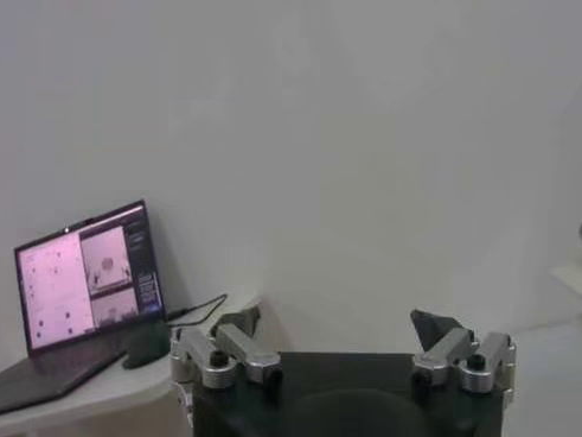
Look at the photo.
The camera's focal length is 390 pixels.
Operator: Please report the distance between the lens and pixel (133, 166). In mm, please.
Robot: Somewhere near 825 mm.
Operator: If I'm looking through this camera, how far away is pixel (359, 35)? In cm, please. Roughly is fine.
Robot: Pixel (359, 35) sits about 66 cm away.
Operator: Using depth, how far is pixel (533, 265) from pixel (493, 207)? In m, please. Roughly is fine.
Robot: It comes to 0.12 m.
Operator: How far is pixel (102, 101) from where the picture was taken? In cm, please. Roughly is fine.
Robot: It's 82 cm away.
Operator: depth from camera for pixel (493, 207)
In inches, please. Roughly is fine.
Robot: About 25 in from the camera.
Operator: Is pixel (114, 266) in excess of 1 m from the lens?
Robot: no
